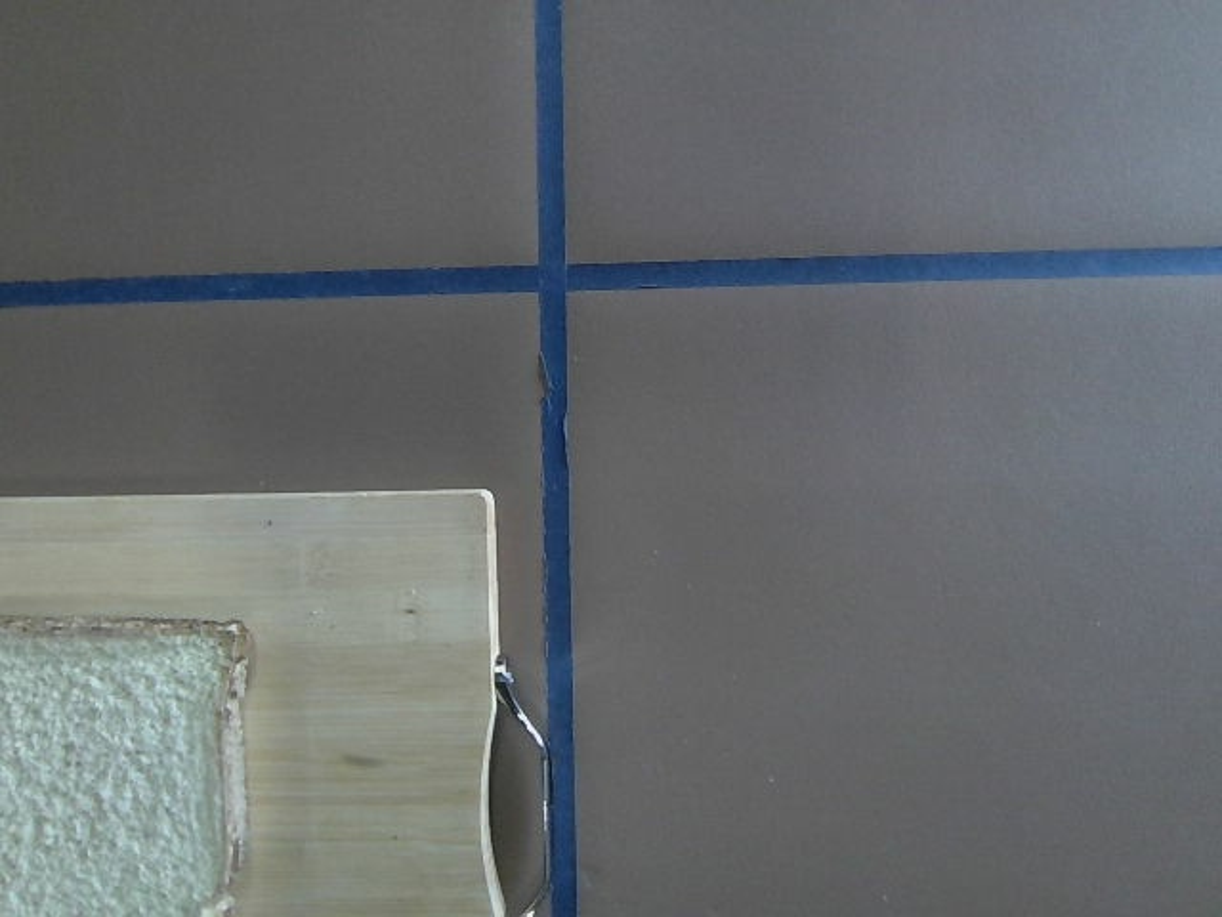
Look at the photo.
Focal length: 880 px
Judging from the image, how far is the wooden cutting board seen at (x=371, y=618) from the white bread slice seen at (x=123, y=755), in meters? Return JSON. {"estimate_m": 0.107}
